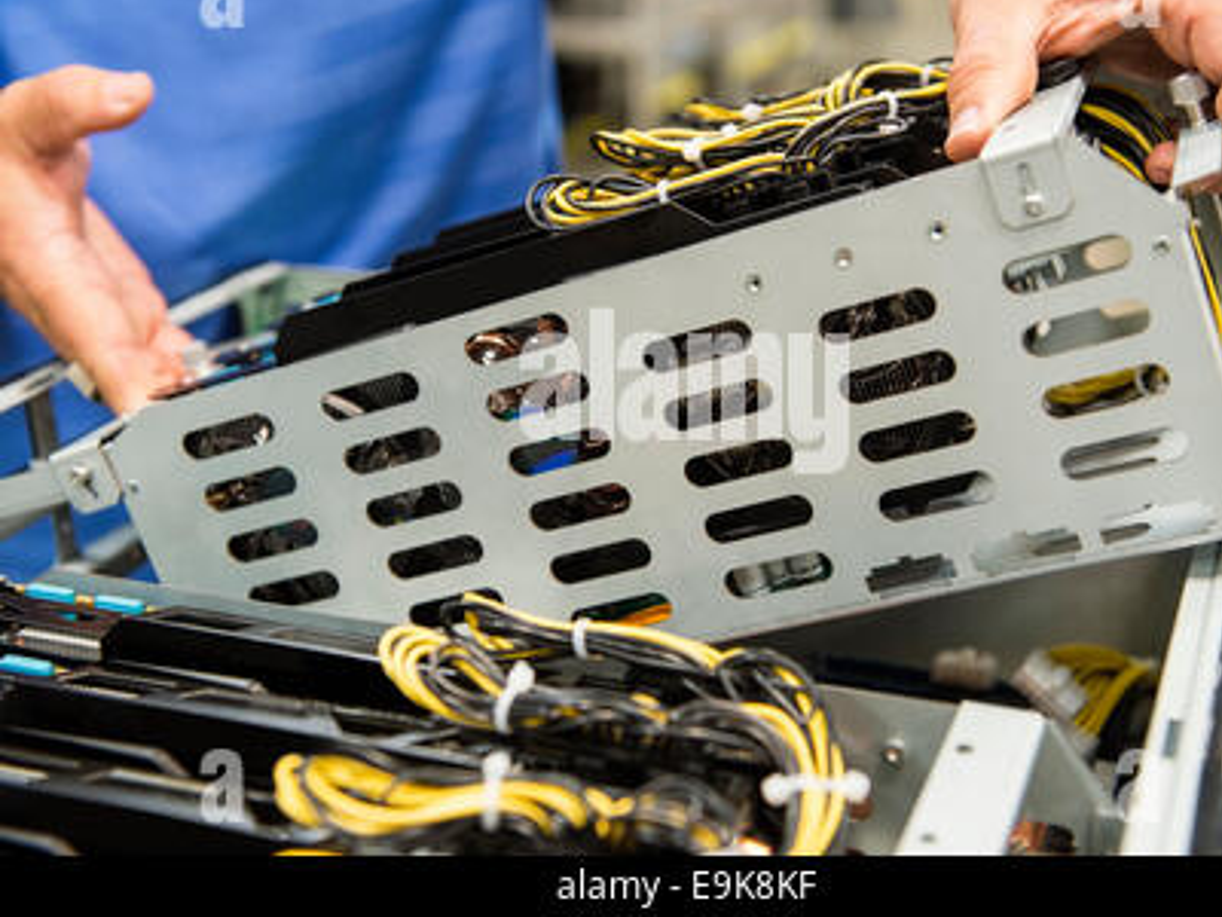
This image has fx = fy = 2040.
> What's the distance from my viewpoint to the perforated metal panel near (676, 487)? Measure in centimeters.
Around 65 centimeters
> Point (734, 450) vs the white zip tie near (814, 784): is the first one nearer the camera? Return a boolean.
False
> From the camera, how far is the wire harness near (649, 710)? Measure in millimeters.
Around 586 millimeters
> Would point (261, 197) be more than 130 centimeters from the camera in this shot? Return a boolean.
False
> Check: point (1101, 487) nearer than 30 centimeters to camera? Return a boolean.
False
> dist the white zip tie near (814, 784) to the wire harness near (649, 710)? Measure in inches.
Around 2 inches
